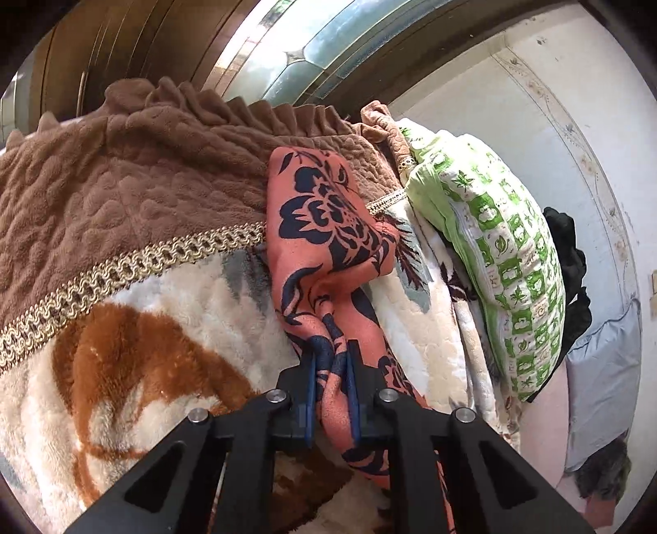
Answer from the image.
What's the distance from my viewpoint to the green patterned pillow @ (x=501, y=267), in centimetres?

28.7 centimetres

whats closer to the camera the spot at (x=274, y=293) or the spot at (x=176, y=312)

the spot at (x=176, y=312)

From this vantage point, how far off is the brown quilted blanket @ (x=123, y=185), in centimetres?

8.8 centimetres

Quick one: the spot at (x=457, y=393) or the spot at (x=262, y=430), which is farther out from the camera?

the spot at (x=457, y=393)

